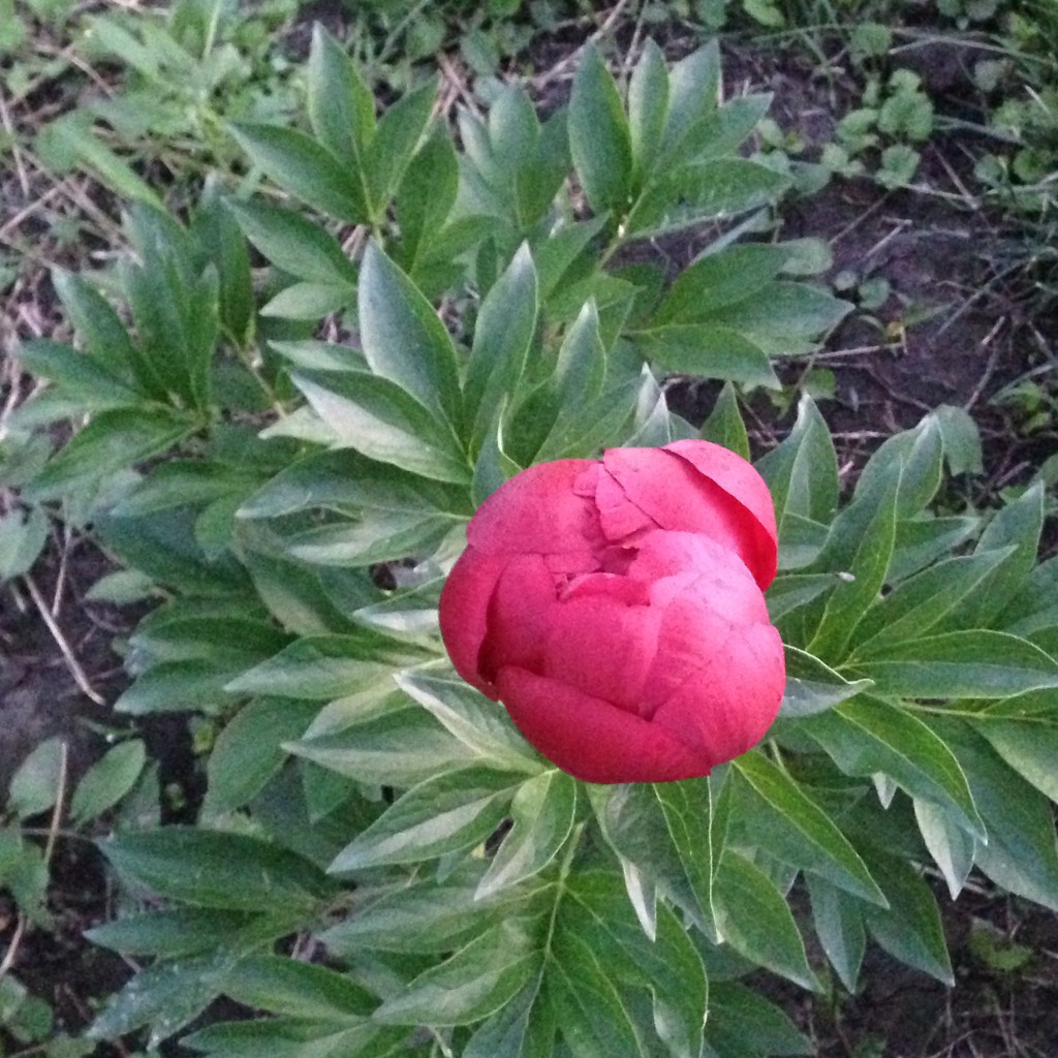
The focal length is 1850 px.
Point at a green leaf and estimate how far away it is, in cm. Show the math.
Pixel: (218, 869)
Opposite edges: (99, 847), (333, 890)
Span in the image = √((333 − 99)² + (890 − 847)²) = 238 px
Real span ≈ 7.9 cm
Depth = focal length × real span / span in the image = 1850 × 7.9 / 238 = 61.4 cm
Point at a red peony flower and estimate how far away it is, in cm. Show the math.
Pixel: (624, 610)
Opposite edges: (548, 464), (707, 772)
Span in the image = √((707 − 548)² + (772 − 464)²) = 347 px
Real span ≈ 8.3 cm
Depth = focal length × real span / span in the image = 1850 × 8.3 / 347 = 44.3 cm
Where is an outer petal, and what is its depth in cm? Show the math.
Pixel: (593, 735)
Opposite edges: (496, 684), (706, 775)
Span in the image = √((706 − 496)² + (775 − 684)²) = 229 px
Real span ≈ 5.4 cm
Depth = focal length × real span / span in the image = 1850 × 5.4 / 229 = 43.6 cm
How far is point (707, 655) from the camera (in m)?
0.430
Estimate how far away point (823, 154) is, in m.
0.883
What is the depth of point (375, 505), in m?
0.564
